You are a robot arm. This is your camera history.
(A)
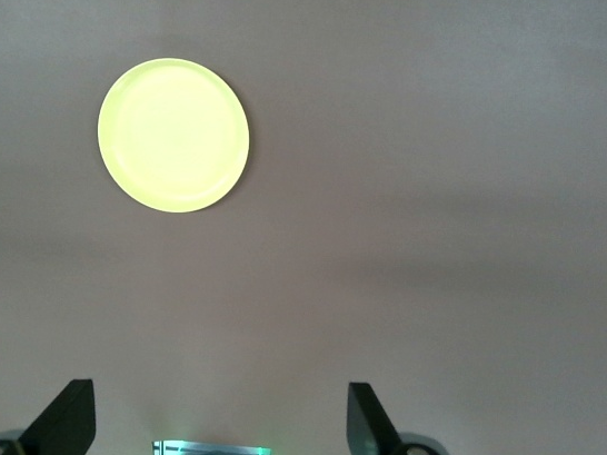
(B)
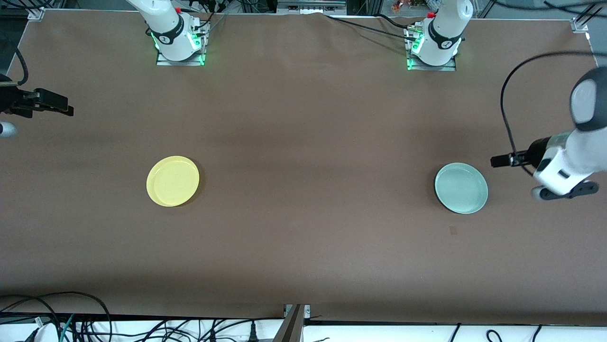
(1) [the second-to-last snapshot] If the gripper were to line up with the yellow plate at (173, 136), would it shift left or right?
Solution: Left.
